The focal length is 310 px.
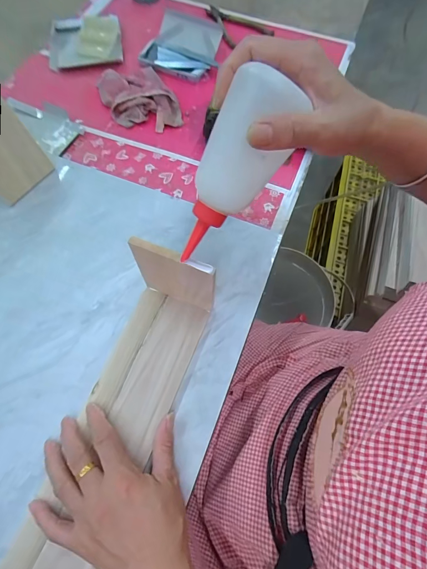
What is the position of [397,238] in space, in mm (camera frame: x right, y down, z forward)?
(352, -87, 600)

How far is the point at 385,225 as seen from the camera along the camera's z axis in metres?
0.659

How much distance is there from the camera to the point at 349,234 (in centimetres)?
91.0

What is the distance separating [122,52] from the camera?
61.6 centimetres

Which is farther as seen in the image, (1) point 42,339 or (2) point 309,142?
(1) point 42,339

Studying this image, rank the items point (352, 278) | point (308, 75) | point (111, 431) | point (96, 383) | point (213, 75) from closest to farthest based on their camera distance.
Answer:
point (308, 75) → point (111, 431) → point (96, 383) → point (213, 75) → point (352, 278)

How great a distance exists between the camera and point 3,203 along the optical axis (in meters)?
0.448

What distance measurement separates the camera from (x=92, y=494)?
28.2cm

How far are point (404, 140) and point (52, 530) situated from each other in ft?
1.492

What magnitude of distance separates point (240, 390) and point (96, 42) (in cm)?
69.9

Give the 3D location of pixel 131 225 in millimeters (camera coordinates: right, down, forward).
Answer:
(-113, -81, 434)

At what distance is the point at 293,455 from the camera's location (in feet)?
1.026

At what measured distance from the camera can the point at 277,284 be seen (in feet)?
3.829

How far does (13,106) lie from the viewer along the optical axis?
0.539m

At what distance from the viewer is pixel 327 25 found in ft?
2.298

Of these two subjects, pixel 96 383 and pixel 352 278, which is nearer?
pixel 96 383

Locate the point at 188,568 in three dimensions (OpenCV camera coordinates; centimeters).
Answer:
(-2.0, 23.1, 25.6)

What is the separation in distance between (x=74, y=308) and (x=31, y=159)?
0.785ft

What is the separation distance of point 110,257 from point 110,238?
0.092 ft

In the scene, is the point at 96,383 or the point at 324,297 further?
the point at 324,297

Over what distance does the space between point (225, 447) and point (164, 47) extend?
70.3 centimetres

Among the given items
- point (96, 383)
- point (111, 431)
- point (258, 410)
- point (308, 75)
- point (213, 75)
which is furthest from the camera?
point (213, 75)

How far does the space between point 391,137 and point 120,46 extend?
0.609 meters
